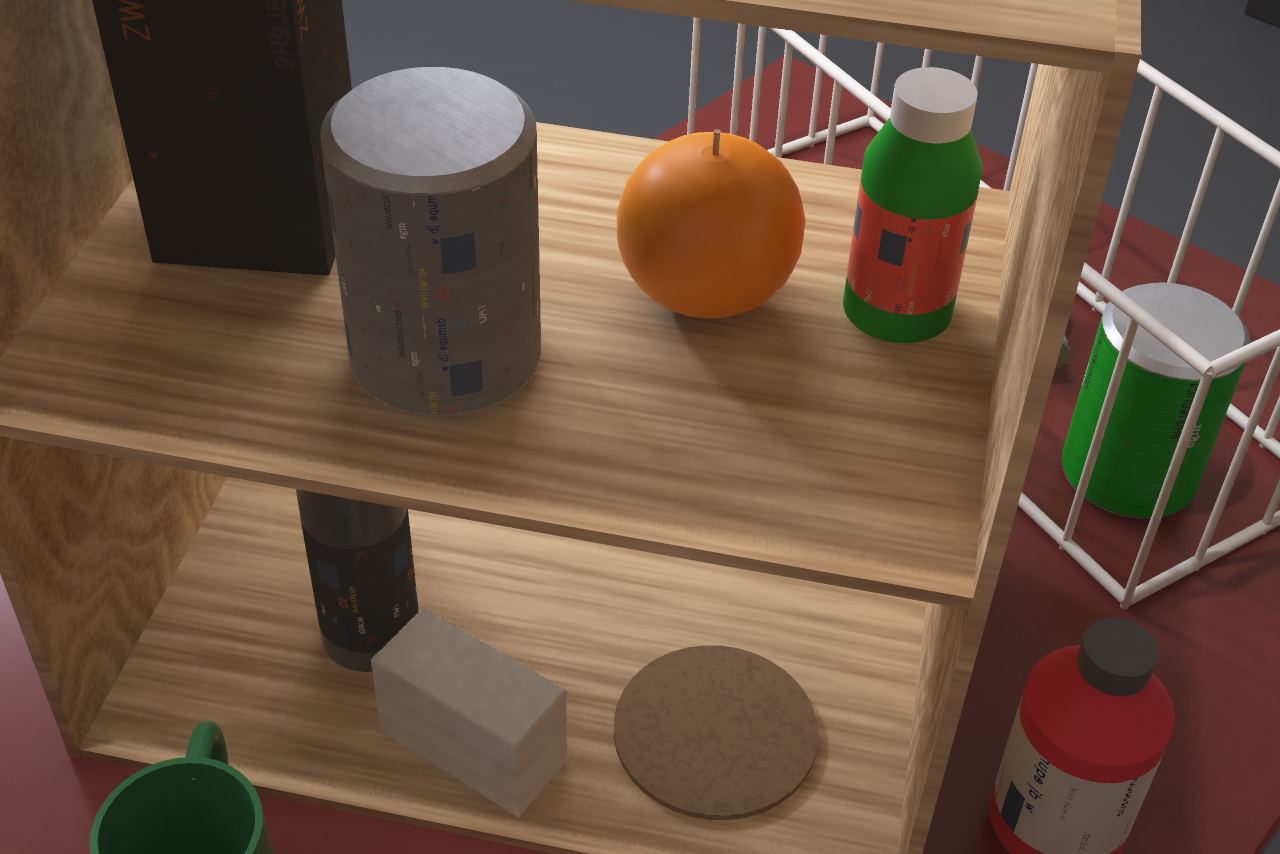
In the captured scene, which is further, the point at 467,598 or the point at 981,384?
the point at 467,598

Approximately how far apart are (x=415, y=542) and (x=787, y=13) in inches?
19.21

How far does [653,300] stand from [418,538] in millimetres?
249

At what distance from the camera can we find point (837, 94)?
90.3 cm

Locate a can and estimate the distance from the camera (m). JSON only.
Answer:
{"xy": [436, 238], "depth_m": 0.555}

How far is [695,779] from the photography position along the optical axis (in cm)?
75.4

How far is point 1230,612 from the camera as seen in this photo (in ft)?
2.776

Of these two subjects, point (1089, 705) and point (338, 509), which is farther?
point (338, 509)

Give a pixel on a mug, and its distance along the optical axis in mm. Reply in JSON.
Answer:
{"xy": [184, 806], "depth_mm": 692}

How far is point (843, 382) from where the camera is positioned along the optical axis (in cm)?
63.9

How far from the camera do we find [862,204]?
0.629 meters

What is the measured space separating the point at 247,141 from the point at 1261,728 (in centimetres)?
54.1

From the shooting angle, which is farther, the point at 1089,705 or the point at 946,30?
the point at 1089,705

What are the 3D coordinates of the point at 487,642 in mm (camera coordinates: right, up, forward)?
(-75, -106, 812)

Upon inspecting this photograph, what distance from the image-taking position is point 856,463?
607 millimetres

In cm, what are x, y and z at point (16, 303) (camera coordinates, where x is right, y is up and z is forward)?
(-24.2, 4.8, 64.1)

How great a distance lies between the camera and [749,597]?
0.837 metres

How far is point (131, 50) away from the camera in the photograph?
60.8 cm

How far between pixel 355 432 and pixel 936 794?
0.867 ft
